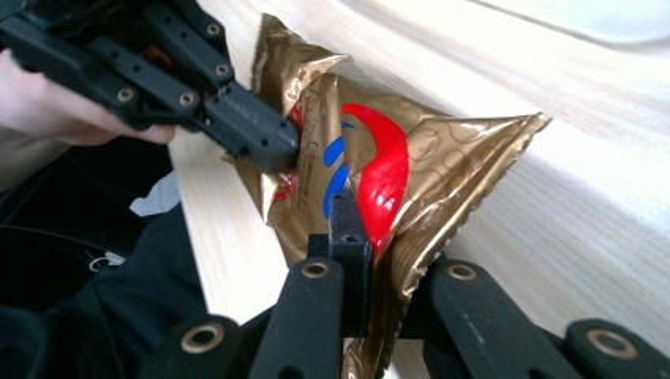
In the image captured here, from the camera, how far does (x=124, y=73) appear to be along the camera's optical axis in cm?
13.3

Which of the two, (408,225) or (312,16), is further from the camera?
(312,16)

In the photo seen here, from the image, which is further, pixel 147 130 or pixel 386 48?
pixel 386 48

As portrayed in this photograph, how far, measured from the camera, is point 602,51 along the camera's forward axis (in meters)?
0.125

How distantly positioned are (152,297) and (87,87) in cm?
23.1

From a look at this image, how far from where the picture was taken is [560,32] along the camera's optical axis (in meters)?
0.137

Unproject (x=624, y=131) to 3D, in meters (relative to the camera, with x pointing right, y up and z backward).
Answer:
(0.094, 0.019, -0.110)

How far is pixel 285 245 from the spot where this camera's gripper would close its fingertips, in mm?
39

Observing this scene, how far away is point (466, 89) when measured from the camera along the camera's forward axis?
0.152 m

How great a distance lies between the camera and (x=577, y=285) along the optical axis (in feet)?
0.331

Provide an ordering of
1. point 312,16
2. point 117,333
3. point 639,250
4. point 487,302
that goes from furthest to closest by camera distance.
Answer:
point 117,333 > point 312,16 > point 639,250 > point 487,302

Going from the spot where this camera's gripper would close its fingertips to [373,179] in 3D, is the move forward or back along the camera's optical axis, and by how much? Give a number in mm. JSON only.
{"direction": "back", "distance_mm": 29}

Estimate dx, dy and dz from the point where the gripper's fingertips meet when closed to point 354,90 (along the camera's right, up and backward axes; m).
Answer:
(-0.003, 0.034, 0.015)

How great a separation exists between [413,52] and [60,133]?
201mm

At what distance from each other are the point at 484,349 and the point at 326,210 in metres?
0.060

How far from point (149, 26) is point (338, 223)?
128mm

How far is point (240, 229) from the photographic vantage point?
20.1cm

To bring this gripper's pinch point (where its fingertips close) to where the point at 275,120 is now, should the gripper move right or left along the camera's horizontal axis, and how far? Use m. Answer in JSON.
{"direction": "left", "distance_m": 0.031}

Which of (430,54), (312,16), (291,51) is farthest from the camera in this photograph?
(312,16)

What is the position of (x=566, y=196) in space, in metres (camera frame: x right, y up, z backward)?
(0.076, -0.002, -0.112)

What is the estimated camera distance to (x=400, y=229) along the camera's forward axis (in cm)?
7.6

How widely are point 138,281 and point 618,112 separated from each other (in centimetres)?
36.5

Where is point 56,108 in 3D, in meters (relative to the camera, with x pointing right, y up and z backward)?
(-0.138, 0.040, -0.169)

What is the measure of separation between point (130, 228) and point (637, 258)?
455 millimetres

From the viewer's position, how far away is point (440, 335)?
6.6cm

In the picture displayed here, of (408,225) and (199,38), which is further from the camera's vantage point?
(199,38)

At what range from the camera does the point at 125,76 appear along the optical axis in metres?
0.133
